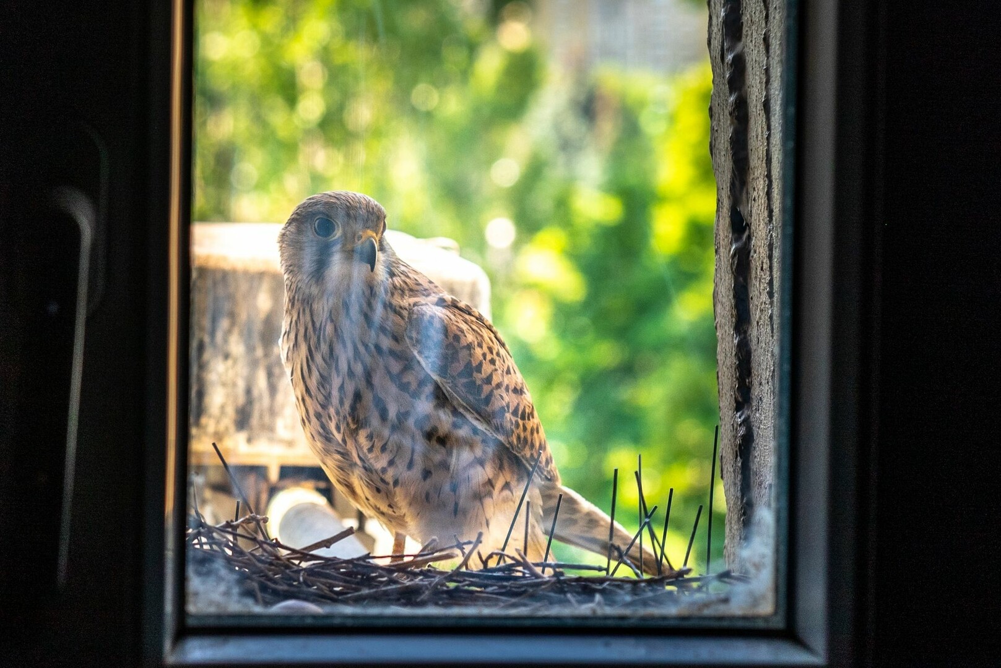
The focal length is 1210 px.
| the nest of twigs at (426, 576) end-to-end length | 34.0 cm |
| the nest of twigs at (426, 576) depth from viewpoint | 80.9 cm |
